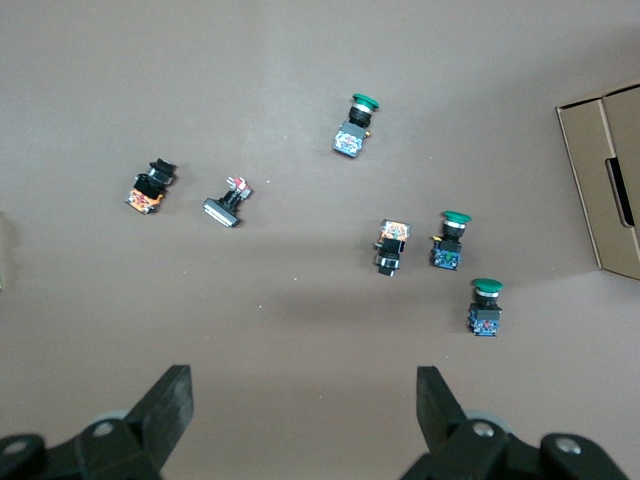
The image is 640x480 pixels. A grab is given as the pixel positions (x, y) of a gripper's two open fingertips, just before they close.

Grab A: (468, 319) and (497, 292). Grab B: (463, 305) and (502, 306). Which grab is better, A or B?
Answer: B

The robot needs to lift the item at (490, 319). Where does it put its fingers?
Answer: [[457, 305], [508, 306]]

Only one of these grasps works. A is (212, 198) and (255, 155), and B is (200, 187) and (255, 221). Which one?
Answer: B

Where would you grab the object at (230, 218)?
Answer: [[204, 184], [256, 223]]

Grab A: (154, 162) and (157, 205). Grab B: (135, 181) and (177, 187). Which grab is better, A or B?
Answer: B

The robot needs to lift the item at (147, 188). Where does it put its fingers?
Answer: [[130, 173], [176, 202]]

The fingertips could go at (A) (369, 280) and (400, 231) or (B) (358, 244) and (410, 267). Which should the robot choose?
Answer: B

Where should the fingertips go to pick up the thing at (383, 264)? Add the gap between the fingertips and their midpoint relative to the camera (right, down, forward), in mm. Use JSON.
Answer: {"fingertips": [[367, 242], [407, 252]], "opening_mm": 58, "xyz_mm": [91, 8, 545]}

